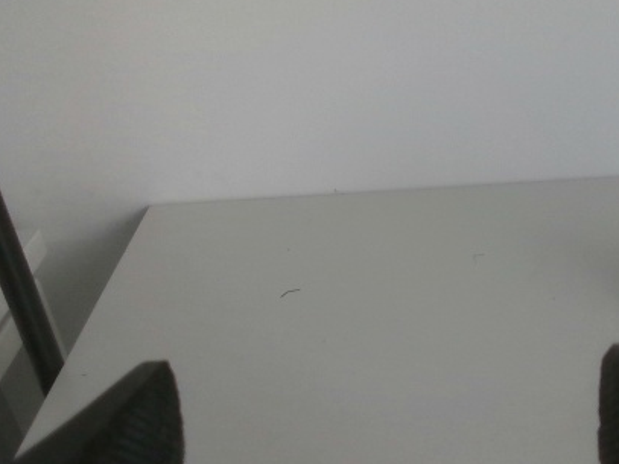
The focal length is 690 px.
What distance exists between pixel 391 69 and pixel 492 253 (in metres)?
0.181

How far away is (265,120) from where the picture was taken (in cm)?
61.9

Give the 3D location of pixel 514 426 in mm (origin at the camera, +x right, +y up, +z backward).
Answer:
(115, -110, -379)

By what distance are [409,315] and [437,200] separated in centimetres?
17.6

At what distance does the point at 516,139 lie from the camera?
61.1cm

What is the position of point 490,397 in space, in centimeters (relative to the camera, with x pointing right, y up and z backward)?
(10.7, -9.8, -40.0)

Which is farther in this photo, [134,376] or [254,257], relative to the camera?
[254,257]

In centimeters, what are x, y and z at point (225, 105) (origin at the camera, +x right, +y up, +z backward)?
(-7.3, 11.1, -61.5)

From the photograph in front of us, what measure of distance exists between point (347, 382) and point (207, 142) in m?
0.294

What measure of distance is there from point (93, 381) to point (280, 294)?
0.140 meters

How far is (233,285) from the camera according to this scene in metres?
0.540

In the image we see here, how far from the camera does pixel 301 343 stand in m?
0.468

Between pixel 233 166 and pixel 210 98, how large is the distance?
0.067 meters

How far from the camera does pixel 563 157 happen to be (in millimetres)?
617

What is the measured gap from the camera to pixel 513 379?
1.350ft

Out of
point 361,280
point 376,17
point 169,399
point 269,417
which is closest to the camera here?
point 169,399

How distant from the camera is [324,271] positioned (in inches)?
21.32

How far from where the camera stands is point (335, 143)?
2.052 ft

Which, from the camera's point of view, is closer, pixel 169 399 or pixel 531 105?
pixel 169 399

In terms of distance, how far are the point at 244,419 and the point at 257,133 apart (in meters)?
0.292

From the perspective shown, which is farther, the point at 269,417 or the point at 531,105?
the point at 531,105

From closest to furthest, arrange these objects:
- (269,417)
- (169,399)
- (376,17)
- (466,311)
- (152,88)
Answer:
(169,399) → (269,417) → (466,311) → (376,17) → (152,88)

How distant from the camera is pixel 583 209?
0.578 m
